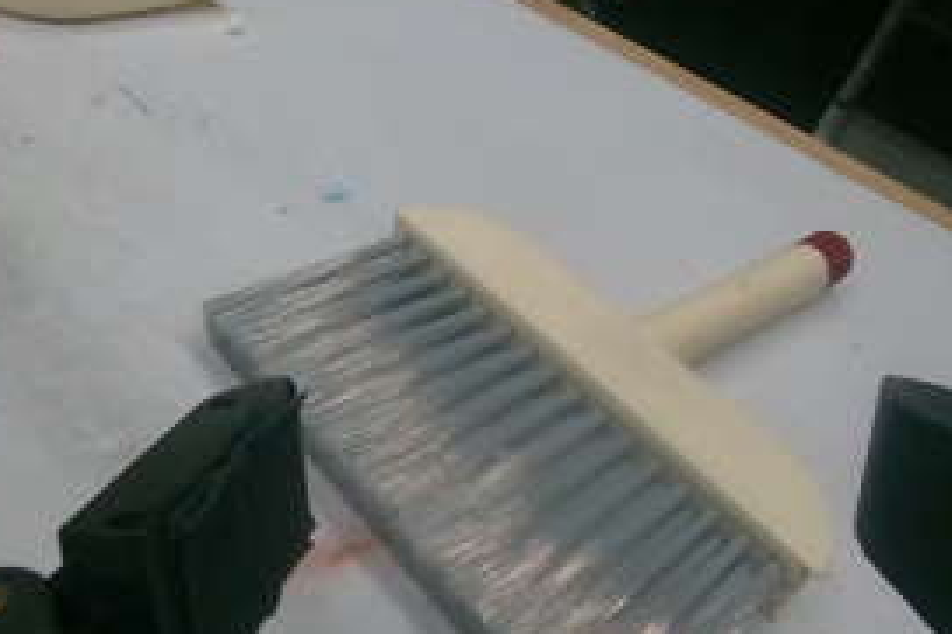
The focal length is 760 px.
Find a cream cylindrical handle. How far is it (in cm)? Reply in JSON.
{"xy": [712, 317], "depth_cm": 25.0}
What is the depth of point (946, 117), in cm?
145.5
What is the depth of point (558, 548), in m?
0.17
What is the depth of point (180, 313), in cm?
21.2
